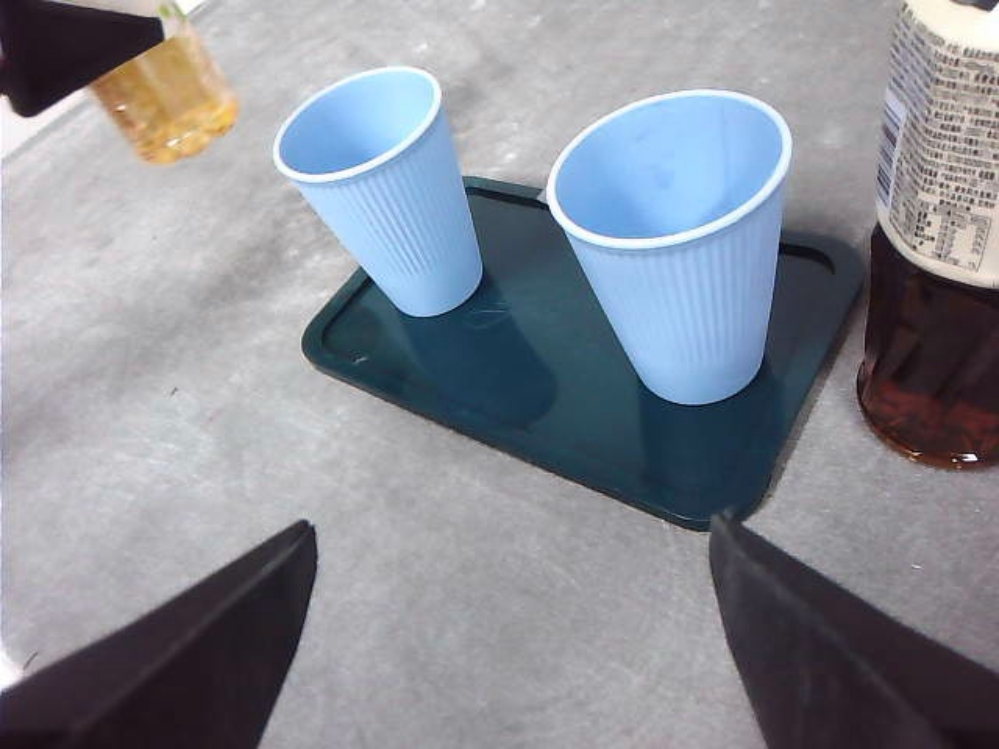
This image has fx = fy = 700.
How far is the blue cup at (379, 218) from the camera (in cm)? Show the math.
Physical size ≈ 11.9 cm
Edges: (346, 78), (401, 310)
Size in pixels = sqrt((401 - 346)^2 + (310 - 78)^2) = 238 px
Depth = focal length * physical size / size in pixels = 700 * 11.9 / 238 = 35.0 cm
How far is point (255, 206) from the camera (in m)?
0.52
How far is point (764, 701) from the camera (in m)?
0.10
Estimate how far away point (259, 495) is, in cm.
35.4
